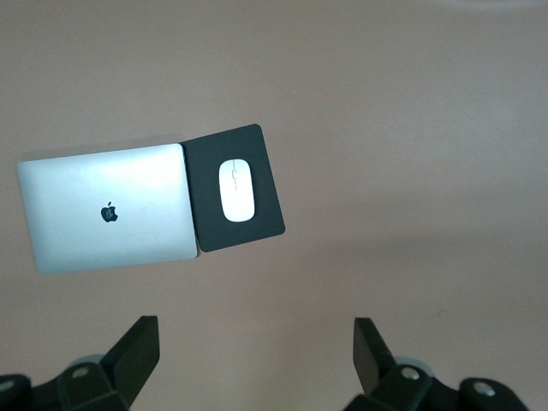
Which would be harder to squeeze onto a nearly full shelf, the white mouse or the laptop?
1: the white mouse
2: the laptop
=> 2
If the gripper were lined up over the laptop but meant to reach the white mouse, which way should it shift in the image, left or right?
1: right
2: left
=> 1
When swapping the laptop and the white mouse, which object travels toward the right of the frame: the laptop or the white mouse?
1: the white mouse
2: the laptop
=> 2
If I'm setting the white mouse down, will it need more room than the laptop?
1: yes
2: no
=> 2
